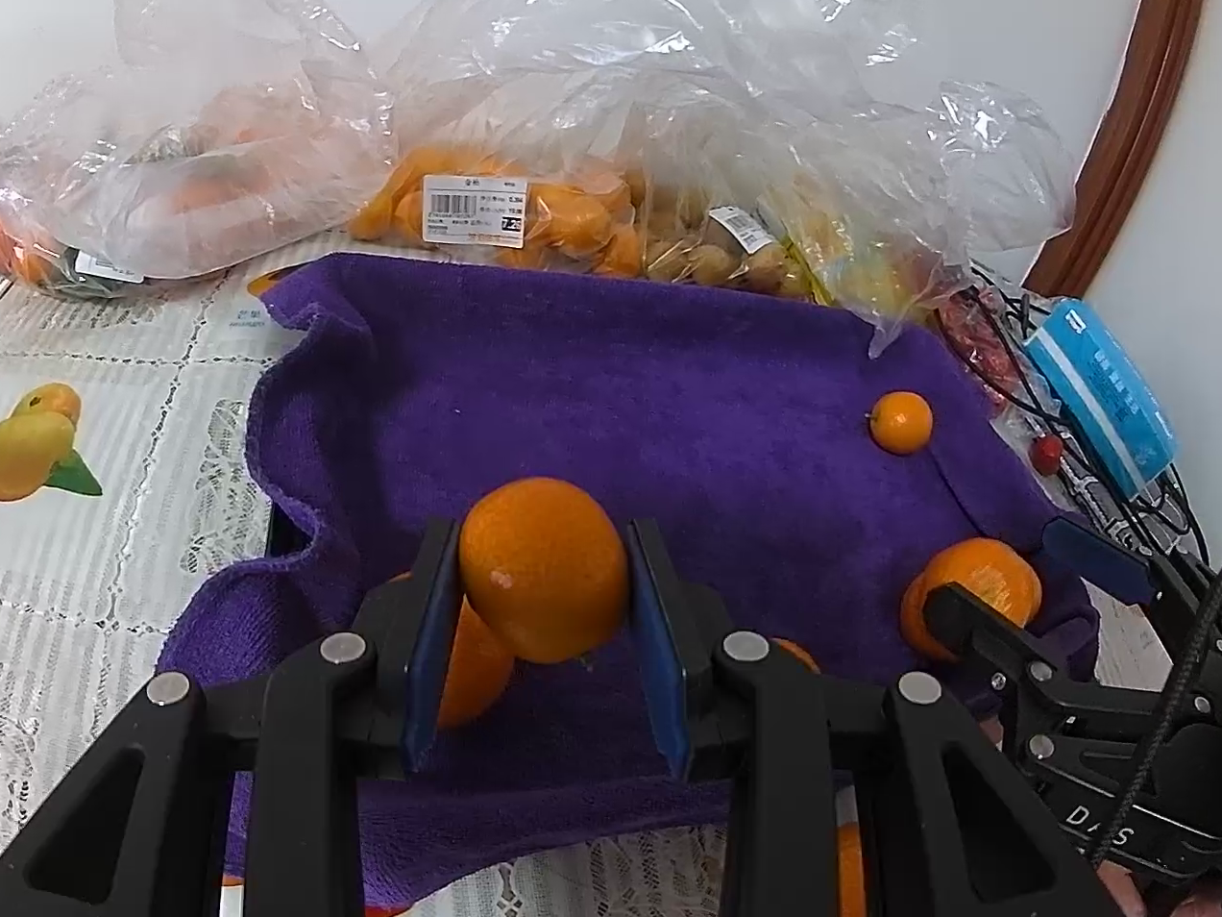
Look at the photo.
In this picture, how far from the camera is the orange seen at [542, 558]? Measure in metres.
about 0.10 metres
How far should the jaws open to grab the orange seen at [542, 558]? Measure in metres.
about 0.03 metres
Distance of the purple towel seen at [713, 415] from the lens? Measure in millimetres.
about 259 millimetres
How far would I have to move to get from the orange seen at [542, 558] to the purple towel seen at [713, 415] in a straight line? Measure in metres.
about 0.18 metres
